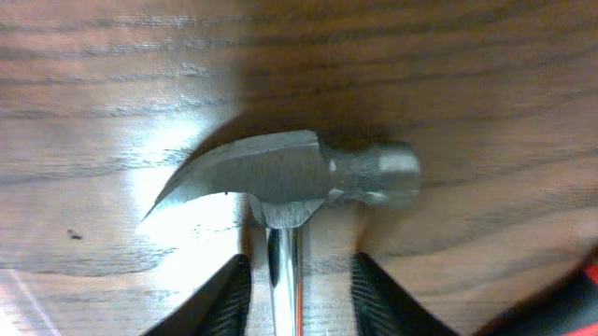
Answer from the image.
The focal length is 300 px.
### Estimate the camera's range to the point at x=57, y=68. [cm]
It's roughly 7.1 cm from the lens.

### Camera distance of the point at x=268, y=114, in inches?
3.0 in, roughly.

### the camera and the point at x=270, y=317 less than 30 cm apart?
yes

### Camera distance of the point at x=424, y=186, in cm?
It's roughly 8.5 cm from the lens.

